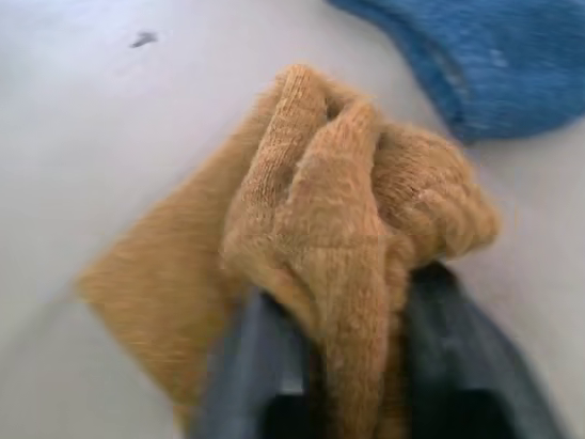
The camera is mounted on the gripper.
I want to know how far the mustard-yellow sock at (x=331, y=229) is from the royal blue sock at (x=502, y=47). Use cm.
~7.4 centimeters

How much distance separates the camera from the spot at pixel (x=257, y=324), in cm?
Looks like 6.5 centimeters.

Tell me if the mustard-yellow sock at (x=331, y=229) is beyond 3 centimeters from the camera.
yes

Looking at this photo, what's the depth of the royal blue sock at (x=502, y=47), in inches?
Roughly 4.1 inches.

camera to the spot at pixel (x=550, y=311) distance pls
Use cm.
Close to 8.8 centimeters.

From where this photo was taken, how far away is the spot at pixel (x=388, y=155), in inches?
It's about 3.4 inches away.

